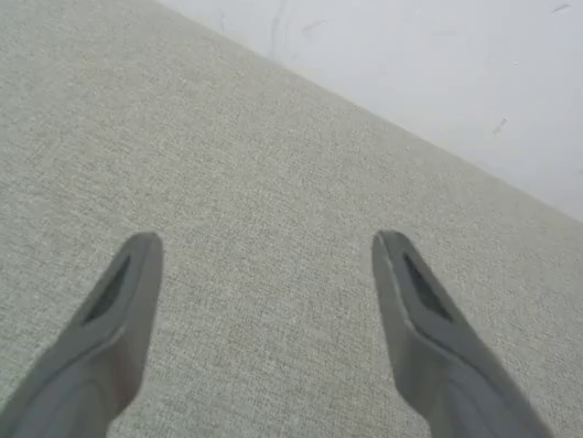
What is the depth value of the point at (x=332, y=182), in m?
That's 0.331 m.
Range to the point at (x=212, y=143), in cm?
Somewhere near 31.3 cm.
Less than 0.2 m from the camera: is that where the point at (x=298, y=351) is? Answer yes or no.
no
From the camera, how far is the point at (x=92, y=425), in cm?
Roughly 7.4 cm.
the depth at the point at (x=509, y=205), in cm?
About 40.1 cm.
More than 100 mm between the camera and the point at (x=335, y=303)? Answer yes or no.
yes
